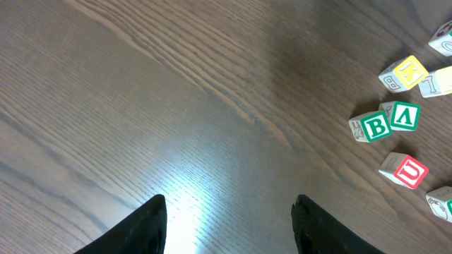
Operator: For the next grasp on the cube at (405, 73), shift left or shift right? Use a full sentence.
Robot: To reach the cube at (405, 73), the hand has to go right.
Operator: Sideways move to line up with the block at (405, 171), please. Give it in millimeters. Use a full sentence.
Robot: Lining my fingers up with the block at (405, 171) takes a sideways move of 208 mm right.
Operator: how far is the block at (405, 171) in front of gripper along the direction its pointing
Give it in millimeters. Use a full sentence.
Robot: Depth-wise, along the approach, the block at (405, 171) lies in front of the fingers by 144 mm.
